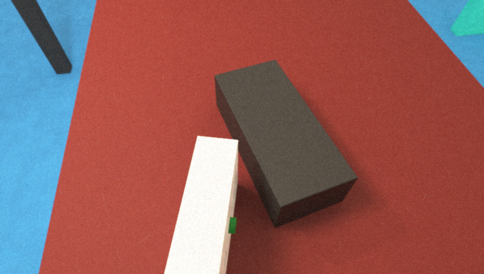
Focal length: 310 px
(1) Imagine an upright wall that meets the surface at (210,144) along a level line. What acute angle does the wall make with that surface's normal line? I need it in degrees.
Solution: 0 deg.
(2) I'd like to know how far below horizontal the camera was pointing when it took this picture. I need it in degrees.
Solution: 54 deg.
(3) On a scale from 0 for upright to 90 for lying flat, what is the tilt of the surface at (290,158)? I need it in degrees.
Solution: 90 deg.
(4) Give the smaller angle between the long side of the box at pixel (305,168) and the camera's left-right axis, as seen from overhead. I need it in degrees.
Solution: 68 deg.
